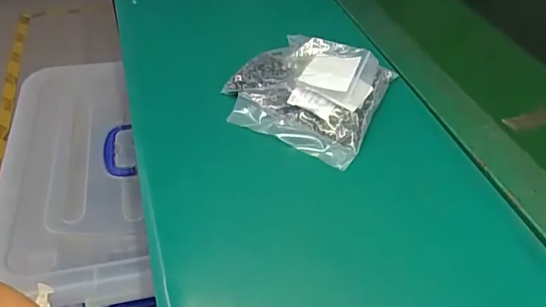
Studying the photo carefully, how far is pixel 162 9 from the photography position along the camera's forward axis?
0.988 metres

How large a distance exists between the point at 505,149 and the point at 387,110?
4.67 inches

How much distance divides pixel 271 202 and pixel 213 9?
1.773 feet

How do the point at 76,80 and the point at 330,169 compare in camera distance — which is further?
the point at 76,80

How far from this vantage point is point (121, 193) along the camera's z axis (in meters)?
0.874

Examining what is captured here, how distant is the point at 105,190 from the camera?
2.916ft

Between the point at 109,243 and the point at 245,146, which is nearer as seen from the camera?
the point at 245,146

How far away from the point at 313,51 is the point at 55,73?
888mm

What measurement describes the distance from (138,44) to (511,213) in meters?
0.945

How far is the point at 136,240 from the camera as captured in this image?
0.788 meters

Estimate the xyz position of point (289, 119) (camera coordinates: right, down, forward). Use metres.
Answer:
(0.016, -0.033, 0.456)

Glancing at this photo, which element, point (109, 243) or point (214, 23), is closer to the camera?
point (109, 243)

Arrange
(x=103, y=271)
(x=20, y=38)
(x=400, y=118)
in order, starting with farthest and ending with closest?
(x=20, y=38)
(x=103, y=271)
(x=400, y=118)

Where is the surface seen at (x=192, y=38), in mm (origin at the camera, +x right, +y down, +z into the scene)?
(-171, -244, 991)

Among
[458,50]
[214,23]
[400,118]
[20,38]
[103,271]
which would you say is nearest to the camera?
[400,118]

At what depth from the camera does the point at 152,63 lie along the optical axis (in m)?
1.135

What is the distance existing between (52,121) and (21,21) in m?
1.365

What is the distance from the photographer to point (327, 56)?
1.623ft

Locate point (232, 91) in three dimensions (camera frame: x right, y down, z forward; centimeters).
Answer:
(-4.2, -6.5, 48.8)

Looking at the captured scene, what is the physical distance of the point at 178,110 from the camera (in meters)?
1.218

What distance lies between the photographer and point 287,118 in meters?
0.456

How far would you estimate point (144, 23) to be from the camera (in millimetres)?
1058

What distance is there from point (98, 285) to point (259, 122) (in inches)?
17.04
